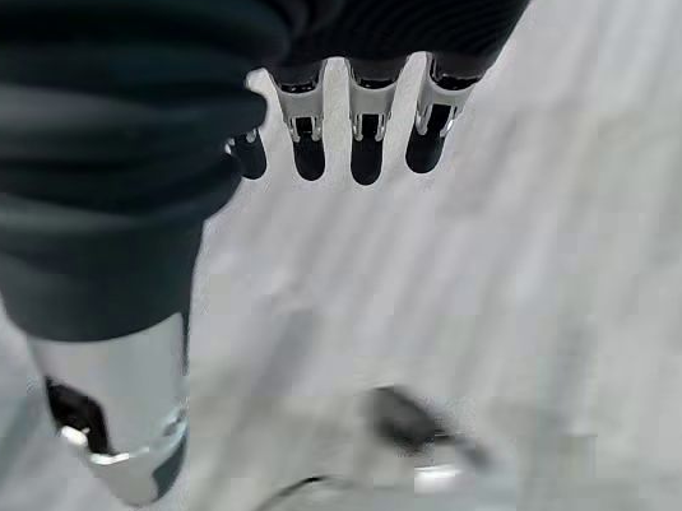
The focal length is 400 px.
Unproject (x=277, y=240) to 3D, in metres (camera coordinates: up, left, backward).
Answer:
(0.028, 0.118, -0.738)

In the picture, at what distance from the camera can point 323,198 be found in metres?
0.75

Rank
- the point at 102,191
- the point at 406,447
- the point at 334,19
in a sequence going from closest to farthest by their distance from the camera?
the point at 102,191, the point at 334,19, the point at 406,447

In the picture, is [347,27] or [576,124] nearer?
[347,27]

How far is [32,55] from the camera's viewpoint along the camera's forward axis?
0.04 metres

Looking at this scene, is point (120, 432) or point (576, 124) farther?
point (576, 124)

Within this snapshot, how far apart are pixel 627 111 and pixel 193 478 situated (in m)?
0.91

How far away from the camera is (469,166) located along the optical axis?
27.61 inches

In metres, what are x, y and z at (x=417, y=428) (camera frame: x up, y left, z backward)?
(-0.248, -0.109, -0.568)

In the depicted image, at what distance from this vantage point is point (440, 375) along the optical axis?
23.20 inches

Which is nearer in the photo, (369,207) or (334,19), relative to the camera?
(334,19)

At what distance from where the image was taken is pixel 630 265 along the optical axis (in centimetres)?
58.7

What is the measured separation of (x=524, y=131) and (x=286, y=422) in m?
0.62

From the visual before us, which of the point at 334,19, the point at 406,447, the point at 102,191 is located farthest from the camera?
the point at 406,447

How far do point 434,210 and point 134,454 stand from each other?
655 millimetres

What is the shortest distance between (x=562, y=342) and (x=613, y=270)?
130mm

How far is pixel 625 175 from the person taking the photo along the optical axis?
2.085 ft

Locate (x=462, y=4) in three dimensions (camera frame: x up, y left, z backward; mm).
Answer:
(48, -23, -79)

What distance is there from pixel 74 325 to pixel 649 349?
67.7 centimetres

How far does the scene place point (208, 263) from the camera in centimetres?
75.5

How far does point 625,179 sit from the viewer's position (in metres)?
0.63

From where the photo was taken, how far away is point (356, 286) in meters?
0.67

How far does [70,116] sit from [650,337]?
68.7 centimetres
